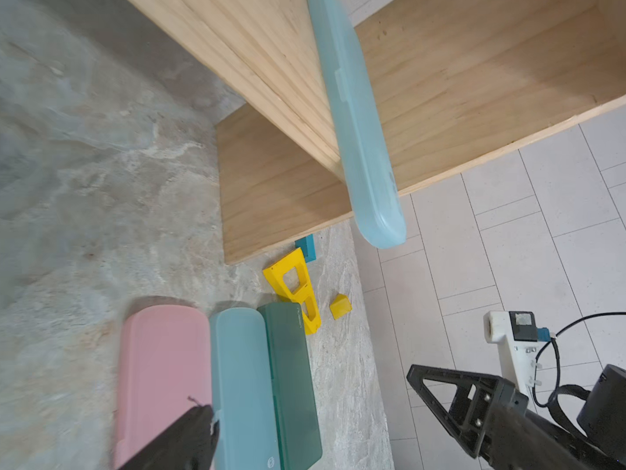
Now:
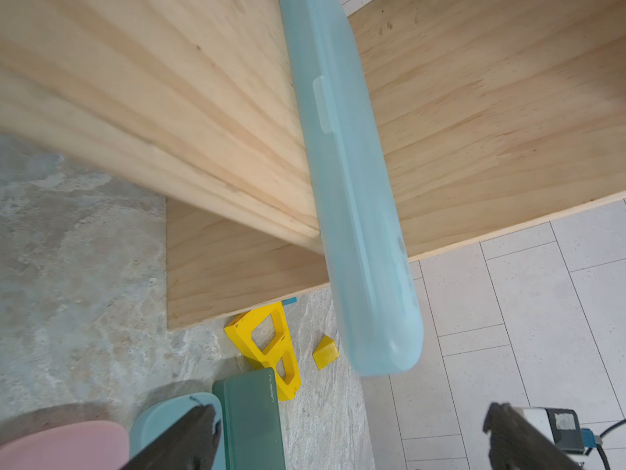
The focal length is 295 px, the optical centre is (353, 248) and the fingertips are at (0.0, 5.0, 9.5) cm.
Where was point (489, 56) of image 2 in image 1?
[452, 52]
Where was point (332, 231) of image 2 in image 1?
[348, 159]
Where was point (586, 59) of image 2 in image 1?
[511, 51]
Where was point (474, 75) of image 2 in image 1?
[442, 65]
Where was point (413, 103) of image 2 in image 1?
[401, 86]
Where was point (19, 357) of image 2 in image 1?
[143, 261]
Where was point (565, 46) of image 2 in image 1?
[498, 44]
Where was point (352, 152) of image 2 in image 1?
[359, 114]
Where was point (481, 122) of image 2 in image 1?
[446, 97]
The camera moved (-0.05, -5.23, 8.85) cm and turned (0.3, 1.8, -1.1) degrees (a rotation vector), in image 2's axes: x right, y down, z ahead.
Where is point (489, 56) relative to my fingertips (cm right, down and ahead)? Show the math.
Same point in image 1: (452, 52)
Lens distortion: small
Without the rotation = (452, 52) rotated by (-0.3, -1.8, 1.1) degrees = (445, 58)
Shift in x = 445 - 489 = -44 px
Pixels from centre = 445 - 353 = 92 px
Depth = (focal length * move right - pixels from centre * move ahead) / shift = (295 * (-0.05) - 92 * 8.85) / (-44) = (-14.75 - 814.2) / (-44) = -828.95 / (-44) = 18.8 cm
Right of the camera: about 8.7 cm
Down from the camera: about -11.5 cm
Offset = (right, down, depth) - fingertips = (8.7, -11.5, 18.8) - (0.0, 5.0, 9.5) = (8.7, -16.5, 9.3) cm
Is that point where the fingertips would close? no
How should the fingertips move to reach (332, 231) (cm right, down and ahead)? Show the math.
Same point in image 1: (348, 159)
Lens distortion: small, but non-square pixels can throw off triangulation
Depth by eye: about 11.9 cm
Right of the camera = (x - centre x) * depth / focal length = (332 - 353) * 11.9 / 295 = -0.8 cm
Down from the camera = (y - centre y) * depth / focal length = (231 - 248) * 11.9 / 295 = -0.7 cm
Offset = (right, down, depth) - fingertips = (-0.8, -0.7, 11.9) - (0.0, 5.0, 9.5) = (-0.8, -5.7, 2.4) cm
Is that point where the fingertips would close? no
